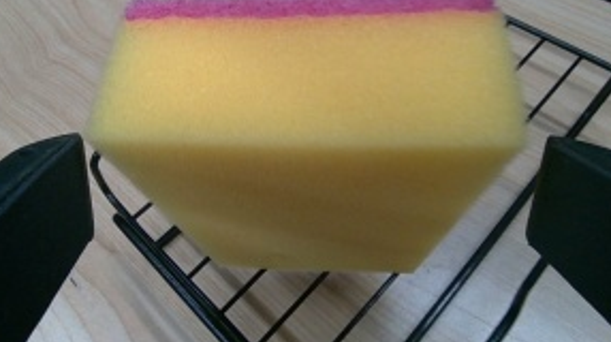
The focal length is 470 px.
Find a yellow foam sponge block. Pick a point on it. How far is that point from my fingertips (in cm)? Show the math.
Where the fingertips would meet: pixel (307, 163), depth ≈ 11.2 cm
Yellow foam sponge block: pixel (306, 116), depth ≈ 7.4 cm
Ahead = object depth − fingertip depth = 7.4 − 11.2 = -3.8 cm
Right of the fingertips ≈ -0.3 cm
Down from the fingertips ≈ -1.0 cm
Straight-line distance = √(ahead² + right² + down²) = √((-3.8)² + (-0.3)² + (-1.0)²) = 3.9 cm
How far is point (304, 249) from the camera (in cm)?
13.5
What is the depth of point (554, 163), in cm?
8.4
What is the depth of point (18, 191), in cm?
7.0
